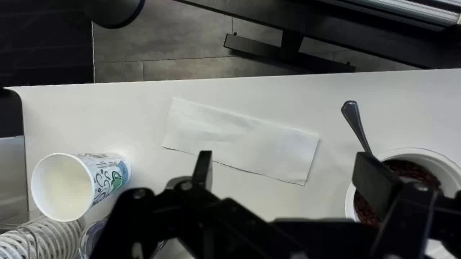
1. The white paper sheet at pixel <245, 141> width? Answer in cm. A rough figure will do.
8 cm
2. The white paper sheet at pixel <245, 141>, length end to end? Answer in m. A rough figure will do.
0.23 m
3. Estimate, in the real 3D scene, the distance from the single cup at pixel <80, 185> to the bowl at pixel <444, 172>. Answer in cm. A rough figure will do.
50 cm
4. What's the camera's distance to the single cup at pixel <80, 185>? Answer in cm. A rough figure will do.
40 cm
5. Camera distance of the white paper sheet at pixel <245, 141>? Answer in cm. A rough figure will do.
40 cm
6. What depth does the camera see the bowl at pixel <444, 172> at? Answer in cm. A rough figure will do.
32 cm
